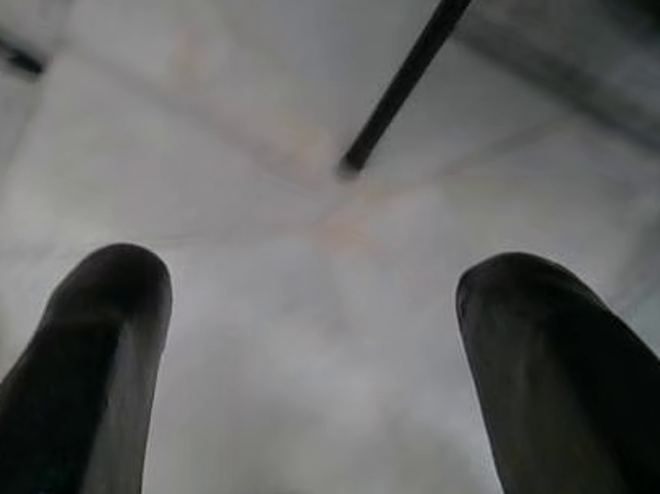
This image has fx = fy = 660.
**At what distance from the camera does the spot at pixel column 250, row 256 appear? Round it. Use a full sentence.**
The spot at pixel column 250, row 256 appears at a camera distance of 0.66 m.

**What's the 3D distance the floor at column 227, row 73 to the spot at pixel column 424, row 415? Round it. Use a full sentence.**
Between the floor at column 227, row 73 and the spot at pixel column 424, row 415, the distance is 0.40 m.

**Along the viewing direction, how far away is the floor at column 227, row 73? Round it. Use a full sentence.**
The image puts the floor at column 227, row 73 at a depth of 0.68 m.

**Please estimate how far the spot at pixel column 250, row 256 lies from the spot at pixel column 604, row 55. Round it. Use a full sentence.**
The vector from the spot at pixel column 250, row 256 to the spot at pixel column 604, row 55 has a length of 0.51 m.

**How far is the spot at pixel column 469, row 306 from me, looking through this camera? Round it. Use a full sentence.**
In camera coordinates, the spot at pixel column 469, row 306 has a depth of 0.10 m.

